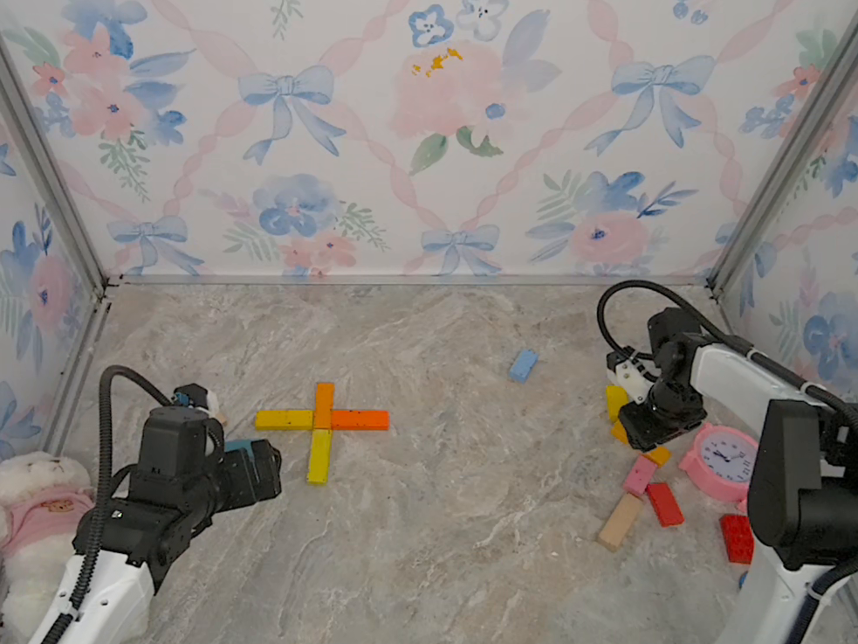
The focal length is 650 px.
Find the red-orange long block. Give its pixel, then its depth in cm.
(341, 418), 102.3 cm
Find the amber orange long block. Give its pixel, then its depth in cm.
(326, 403), 105.2 cm
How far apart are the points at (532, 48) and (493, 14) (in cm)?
7.7
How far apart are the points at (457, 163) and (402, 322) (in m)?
0.287
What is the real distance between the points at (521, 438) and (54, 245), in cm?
84.3
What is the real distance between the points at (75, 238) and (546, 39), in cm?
84.0
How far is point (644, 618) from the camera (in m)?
0.849
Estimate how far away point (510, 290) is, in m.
1.223
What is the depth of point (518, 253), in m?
1.223
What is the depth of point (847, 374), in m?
0.945
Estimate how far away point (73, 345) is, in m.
1.188
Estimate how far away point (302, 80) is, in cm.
96.8
